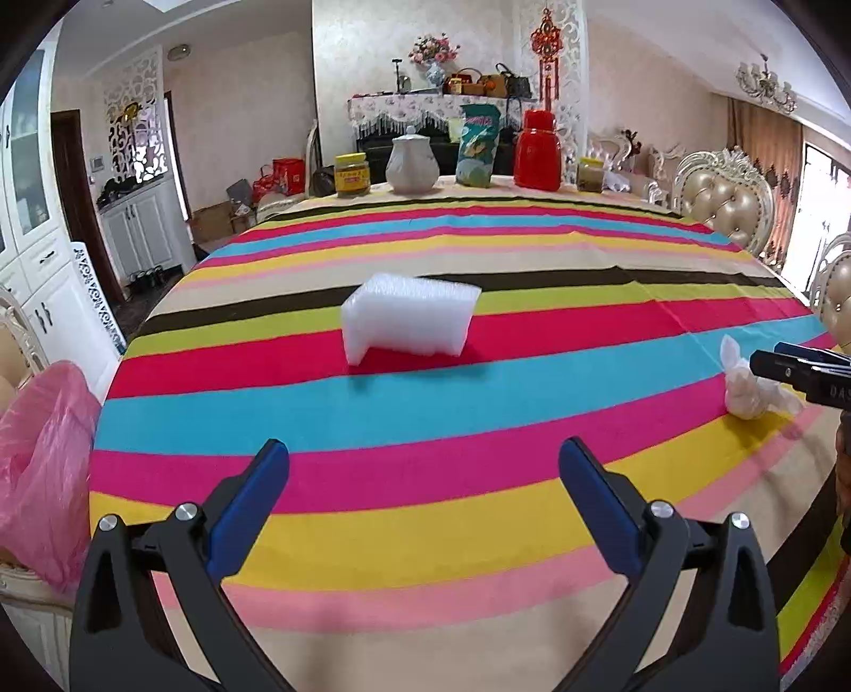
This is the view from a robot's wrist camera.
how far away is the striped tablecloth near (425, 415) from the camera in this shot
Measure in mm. 210
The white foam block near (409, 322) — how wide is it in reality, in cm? 5.9
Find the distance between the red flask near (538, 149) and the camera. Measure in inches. 28.3
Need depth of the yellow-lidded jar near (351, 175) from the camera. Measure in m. 0.701
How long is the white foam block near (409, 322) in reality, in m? 0.095
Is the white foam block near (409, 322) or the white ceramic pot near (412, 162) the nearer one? white foam block
